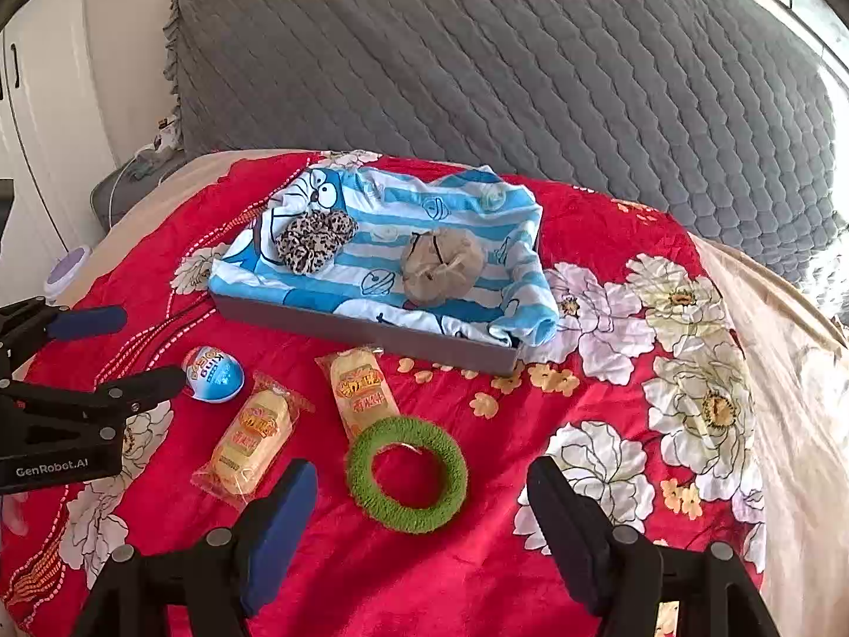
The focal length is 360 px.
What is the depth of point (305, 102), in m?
0.535
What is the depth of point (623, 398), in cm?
27.0
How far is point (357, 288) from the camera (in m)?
0.355
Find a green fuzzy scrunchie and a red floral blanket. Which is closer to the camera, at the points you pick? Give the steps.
Green fuzzy scrunchie: at (403, 430), depth ≈ 22.6 cm
Red floral blanket: at (458, 621), depth ≈ 18.8 cm
Depths: 18.8 < 22.6
Closer to the camera: red floral blanket
